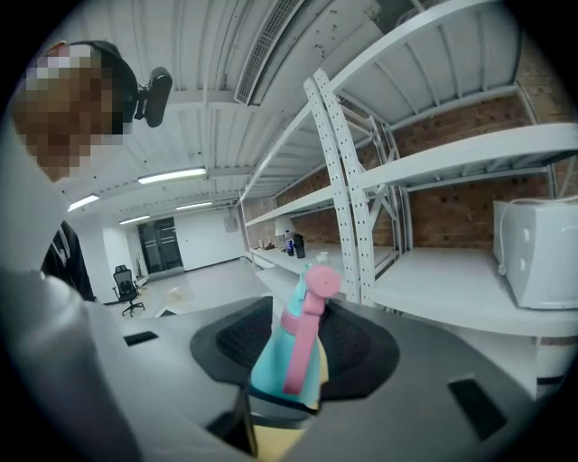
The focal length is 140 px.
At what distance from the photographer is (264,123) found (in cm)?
175.3

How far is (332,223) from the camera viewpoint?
1429 millimetres

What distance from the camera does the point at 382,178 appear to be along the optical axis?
0.35 m

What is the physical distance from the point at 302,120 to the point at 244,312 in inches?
31.07

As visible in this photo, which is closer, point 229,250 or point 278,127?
point 278,127

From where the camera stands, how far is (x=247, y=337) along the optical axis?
0.232 feet

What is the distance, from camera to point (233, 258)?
6.25m

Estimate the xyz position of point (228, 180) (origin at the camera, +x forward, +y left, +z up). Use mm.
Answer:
(3751, 1900, 1576)

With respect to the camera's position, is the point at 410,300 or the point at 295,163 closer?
the point at 410,300

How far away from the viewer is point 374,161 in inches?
35.01

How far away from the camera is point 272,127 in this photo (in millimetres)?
1902

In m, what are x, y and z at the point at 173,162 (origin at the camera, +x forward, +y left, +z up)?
(1.988, 2.293, 1.349)

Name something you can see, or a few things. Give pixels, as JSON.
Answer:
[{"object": "pink trigger", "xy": [306, 339]}]

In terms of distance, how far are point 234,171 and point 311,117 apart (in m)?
3.05

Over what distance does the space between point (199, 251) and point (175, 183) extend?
3592 mm

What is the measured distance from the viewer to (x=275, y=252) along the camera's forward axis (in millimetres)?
1573

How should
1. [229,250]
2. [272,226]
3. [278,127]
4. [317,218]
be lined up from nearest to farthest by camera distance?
[317,218] → [278,127] → [272,226] → [229,250]

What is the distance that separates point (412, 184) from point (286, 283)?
1614 mm
